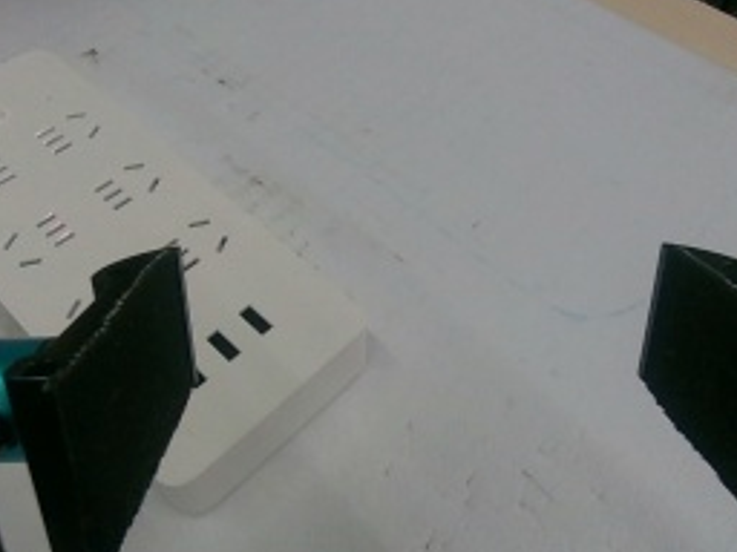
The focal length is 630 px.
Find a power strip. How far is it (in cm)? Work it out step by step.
Position in the image: (53, 191)
Edges: (26, 330), (203, 178)
Size in pixels = √((203 - 26)² + (330 - 178)²) = 233 px
True size ≈ 8.4 cm
Depth = focal length · true size / size in pixels = 630 · 8.4 / 233 = 22.7 cm
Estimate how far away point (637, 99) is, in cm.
31.9
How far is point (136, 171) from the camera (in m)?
0.244
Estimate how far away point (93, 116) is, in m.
0.261
